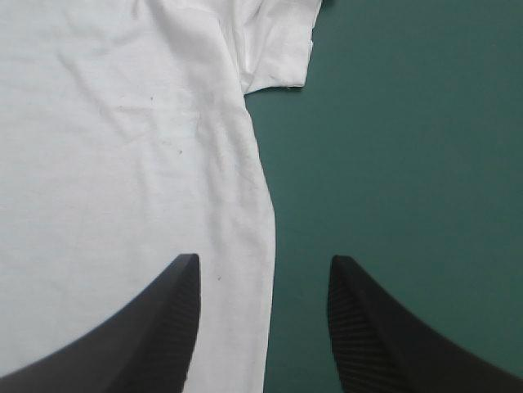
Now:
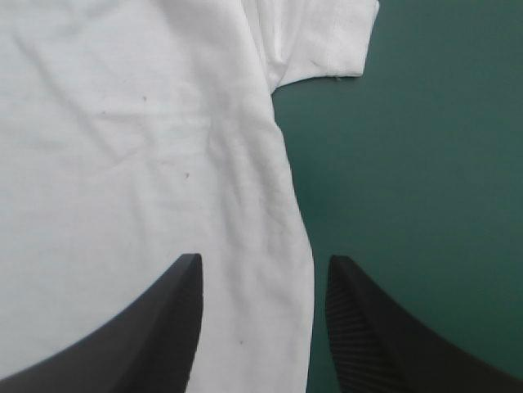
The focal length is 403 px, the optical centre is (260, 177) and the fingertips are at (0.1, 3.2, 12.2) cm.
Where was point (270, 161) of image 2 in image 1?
[242, 136]
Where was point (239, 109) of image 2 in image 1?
[220, 101]
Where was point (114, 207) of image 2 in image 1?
[124, 175]
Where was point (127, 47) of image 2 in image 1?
[141, 64]
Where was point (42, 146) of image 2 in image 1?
[71, 130]
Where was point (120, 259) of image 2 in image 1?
[125, 214]
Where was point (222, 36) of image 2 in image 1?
[209, 56]
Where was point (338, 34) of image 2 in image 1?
[287, 59]
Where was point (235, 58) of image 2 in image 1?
[218, 68]
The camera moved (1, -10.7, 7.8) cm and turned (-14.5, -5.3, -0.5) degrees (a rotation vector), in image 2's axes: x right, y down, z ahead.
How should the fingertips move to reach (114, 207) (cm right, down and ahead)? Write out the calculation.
In image 1: (124, 175)
Lens distortion: small
Corrected for the turn = (124, 175) rotated by (14.5, 5.3, 0.5) degrees = (161, 71)
Parallax in y = 71 - 207 = -136 px
Pixels from centre = 71 - 177 = -106 px
Depth = (focal length * move down - pixels from centre * move ahead) / parallax = (403 * (-10.7) - (-106) * 7.8) / (-136) = (-4312.1 - (-826.8)) / (-136) = -3485.3 / (-136) = 25.6 cm
Right of the camera = (x - centre x) * depth / focal length = (114 - 260) * 25.6 / 403 = -9.3 cm
Down from the camera = (y - centre y) * depth / focal length = (207 - 177) * 25.6 / 403 = 1.9 cm
From the fingertips = (right, down, depth) - fingertips = (-9.3, 1.9, 25.6) - (0.1, 3.2, 12.2) = (-9.4, -1.3, 13.4) cm
Between the fingers? no
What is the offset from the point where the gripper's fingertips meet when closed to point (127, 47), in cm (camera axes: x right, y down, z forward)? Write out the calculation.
In image 1: (141, 64)
Lens distortion: small
Corrected for the turn = (141, 64) rotated by (14.5, 5.3, 0.5) degrees = (171, -54)
Parallax in y = -54 - 47 = -101 px
Pixels from centre = -54 - 177 = -231 px
Depth = (focal length * move down - pixels from centre * move ahead) / parallax = (403 * (-10.7) - (-231) * 7.8) / (-101) = (-4312.1 - (-1801.8)) / (-101) = -2510.3 / (-101) = 24.9 cm
Right of the camera = (x - centre x) * depth / focal length = (127 - 260) * 24.9 / 403 = -8.2 cm
Down from the camera = (y - centre y) * depth / focal length = (47 - 177) * 24.9 / 403 = -8.0 cm
From the fingertips = (right, down, depth) - fingertips = (-8.2, -8.0, 24.9) - (0.1, 3.2, 12.2) = (-8.3, -11.2, 12.7) cm
Between the fingers? no
